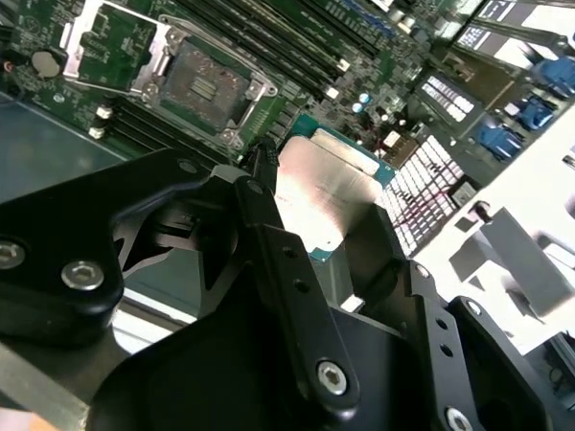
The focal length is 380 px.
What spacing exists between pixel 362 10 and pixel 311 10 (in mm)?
37

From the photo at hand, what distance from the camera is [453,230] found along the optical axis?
0.200m

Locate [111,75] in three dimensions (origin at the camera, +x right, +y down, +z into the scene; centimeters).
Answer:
(-14.2, -11.4, 30.7)

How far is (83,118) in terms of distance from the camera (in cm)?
32.6

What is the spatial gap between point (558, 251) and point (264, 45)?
364mm

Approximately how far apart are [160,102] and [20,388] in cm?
28.7

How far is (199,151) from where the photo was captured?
0.338 meters

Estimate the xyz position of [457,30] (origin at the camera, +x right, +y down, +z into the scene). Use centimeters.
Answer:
(12.8, -14.0, 28.3)

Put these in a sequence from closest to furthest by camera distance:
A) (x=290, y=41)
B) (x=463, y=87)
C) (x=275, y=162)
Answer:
(x=275, y=162) → (x=463, y=87) → (x=290, y=41)

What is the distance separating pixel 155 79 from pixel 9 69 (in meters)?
0.109

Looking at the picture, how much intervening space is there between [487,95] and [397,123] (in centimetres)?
10.8

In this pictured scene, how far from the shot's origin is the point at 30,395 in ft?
0.203

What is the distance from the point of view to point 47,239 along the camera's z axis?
68 mm

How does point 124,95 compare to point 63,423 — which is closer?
point 63,423

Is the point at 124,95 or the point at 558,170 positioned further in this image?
the point at 558,170

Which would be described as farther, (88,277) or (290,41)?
(290,41)

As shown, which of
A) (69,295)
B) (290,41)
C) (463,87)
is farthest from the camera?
(290,41)

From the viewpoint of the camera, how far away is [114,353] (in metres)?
0.066

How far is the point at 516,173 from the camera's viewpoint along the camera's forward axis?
181 millimetres

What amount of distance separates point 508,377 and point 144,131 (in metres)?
0.316

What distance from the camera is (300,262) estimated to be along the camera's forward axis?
8.8 centimetres

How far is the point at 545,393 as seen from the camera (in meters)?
0.090

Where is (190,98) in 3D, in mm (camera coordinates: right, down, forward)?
(-80, -96, 312)
